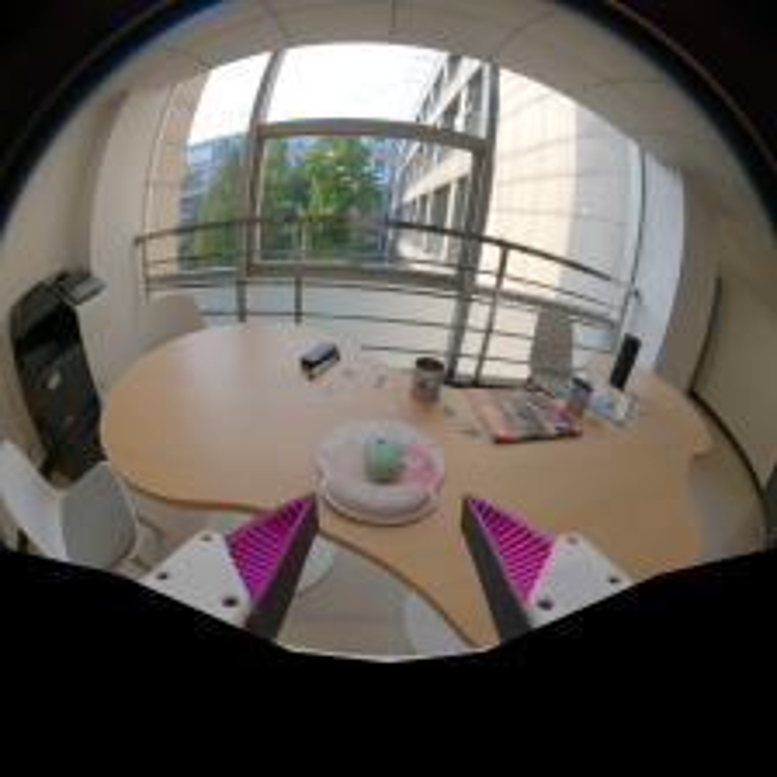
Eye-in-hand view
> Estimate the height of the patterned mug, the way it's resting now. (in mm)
81 millimetres
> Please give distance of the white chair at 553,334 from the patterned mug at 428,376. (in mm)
1364 millimetres
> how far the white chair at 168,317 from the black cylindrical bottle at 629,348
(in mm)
2013 millimetres
